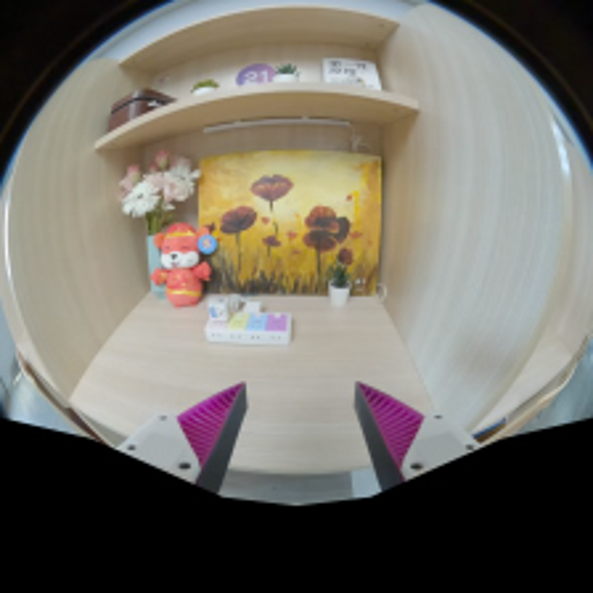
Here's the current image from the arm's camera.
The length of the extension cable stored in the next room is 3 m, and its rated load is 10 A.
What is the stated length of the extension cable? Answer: The stated length of the extension cable is 3 m.
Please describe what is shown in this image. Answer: A two-jawed gripper faces a desk nook holding a painting of flowers, a plush toy, a vase of flowers, a small potted plant and a white box with coloured sections, with further items on a shelf above.
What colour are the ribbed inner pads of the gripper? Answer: Purple-magenta
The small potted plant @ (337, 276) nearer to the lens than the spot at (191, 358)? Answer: No
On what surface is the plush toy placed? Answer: A light wooden desk
